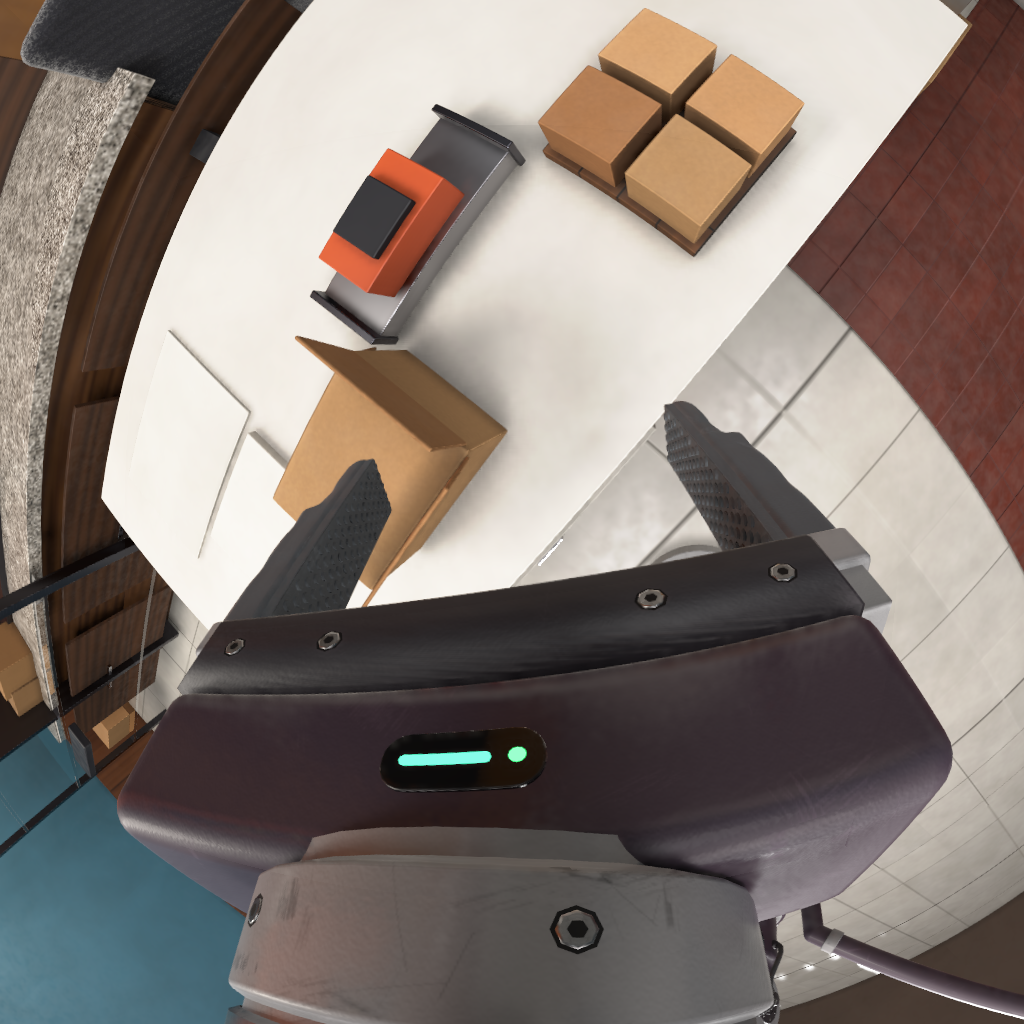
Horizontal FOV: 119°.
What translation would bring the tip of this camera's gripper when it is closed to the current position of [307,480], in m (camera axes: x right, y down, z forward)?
(-0.223, -0.014, 0.314)

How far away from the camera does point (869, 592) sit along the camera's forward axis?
0.070 metres

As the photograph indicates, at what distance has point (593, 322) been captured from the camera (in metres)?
0.496

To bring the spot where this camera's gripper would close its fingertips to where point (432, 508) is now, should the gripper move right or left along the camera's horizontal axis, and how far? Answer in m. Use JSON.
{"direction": "left", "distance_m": 0.065}

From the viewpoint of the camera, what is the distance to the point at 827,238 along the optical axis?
93.1 cm

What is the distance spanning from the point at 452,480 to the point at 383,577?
0.348ft

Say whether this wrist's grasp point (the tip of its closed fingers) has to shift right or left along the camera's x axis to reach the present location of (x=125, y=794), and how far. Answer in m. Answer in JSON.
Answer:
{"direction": "left", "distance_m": 0.059}

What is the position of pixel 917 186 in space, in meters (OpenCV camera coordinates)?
(1.084, -0.870, 0.789)

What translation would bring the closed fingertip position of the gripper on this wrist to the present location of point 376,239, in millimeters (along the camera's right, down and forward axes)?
(-135, -245, 233)

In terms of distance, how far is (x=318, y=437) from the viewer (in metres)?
0.479

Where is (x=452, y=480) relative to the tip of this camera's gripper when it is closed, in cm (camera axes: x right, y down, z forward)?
(-5.0, -0.5, 20.1)

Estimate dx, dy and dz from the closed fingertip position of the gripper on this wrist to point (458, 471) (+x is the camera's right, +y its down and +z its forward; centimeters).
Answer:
(-4.8, -1.3, 22.0)

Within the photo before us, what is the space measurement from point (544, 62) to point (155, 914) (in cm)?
395.5

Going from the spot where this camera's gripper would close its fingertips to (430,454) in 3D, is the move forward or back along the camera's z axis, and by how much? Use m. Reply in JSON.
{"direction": "forward", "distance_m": 0.266}

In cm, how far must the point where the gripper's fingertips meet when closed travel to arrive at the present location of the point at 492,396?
38.4

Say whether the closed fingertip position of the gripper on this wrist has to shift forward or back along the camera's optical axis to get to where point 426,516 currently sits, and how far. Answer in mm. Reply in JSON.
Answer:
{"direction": "forward", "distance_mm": 197}

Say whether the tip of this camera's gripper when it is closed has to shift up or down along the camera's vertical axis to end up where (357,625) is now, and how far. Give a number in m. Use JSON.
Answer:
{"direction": "down", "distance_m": 0.039}

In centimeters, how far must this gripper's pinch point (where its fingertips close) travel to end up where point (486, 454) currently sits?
36.1

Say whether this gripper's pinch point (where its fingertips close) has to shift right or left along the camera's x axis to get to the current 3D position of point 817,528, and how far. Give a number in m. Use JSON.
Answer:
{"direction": "right", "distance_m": 0.059}

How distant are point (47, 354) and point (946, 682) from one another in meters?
2.674
